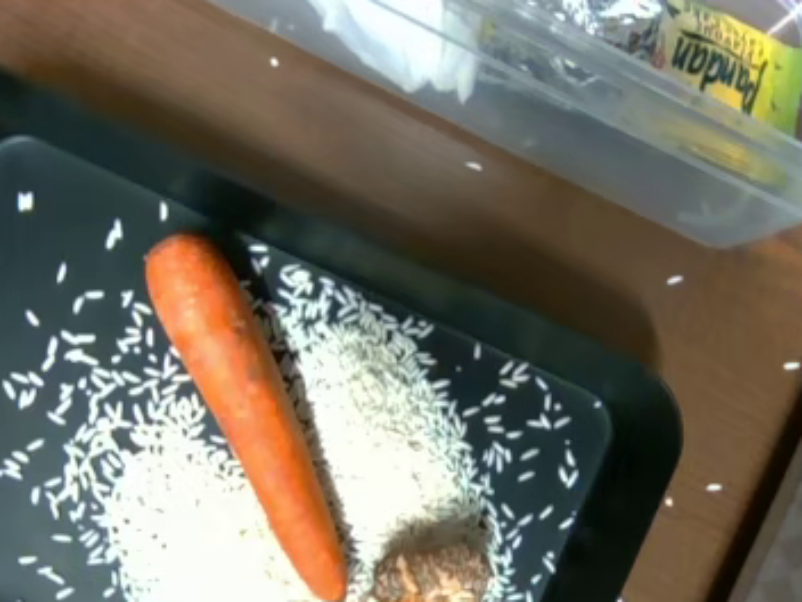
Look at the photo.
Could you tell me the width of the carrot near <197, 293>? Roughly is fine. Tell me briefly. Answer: The carrot near <197, 293> measures 24 millimeters across.
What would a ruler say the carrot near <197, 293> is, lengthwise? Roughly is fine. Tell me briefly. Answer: The physical length of the carrot near <197, 293> comes to roughly 132 millimeters.
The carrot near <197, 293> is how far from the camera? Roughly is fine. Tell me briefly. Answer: The camera sees the carrot near <197, 293> at a depth of 240 millimeters.
